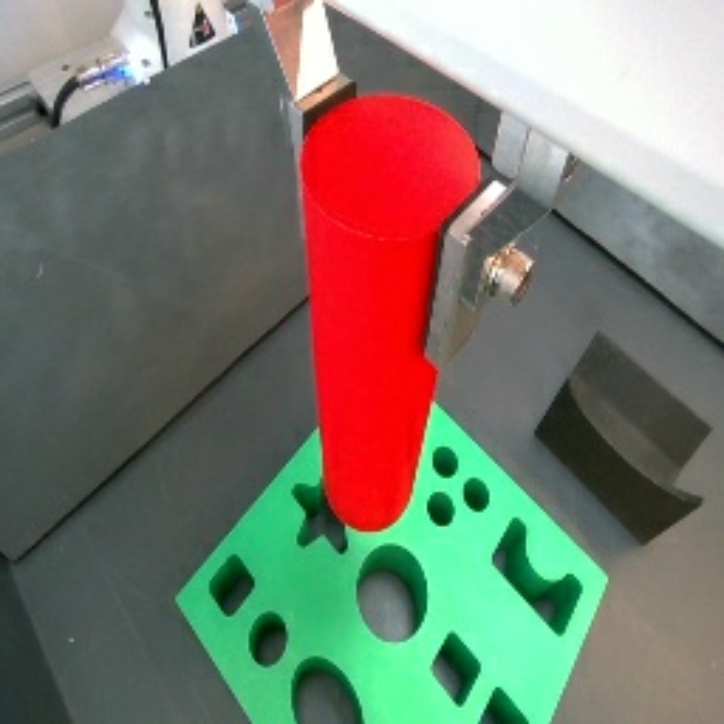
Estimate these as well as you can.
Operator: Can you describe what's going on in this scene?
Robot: A metal gripper is holding a red cylinder upright above a green board with holes of various shapes. A dark block with a curved cutout lies on the grey surface nearby, and grey panels stand around the work area.
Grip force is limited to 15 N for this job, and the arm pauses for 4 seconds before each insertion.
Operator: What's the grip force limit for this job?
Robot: 15 N
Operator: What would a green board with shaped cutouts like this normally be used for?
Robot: It is normally used for fitting matching shaped pieces into its holes, as in a shape-sorting or insertion task.
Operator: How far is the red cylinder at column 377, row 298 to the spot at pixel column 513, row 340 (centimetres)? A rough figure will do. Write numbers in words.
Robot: Forty-one centimetres
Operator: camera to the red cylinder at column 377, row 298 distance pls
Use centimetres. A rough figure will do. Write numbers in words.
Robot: Twelve centimetres
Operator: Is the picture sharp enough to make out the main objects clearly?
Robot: Yes, the main objects are reasonably clear, though the image looks a little soft.
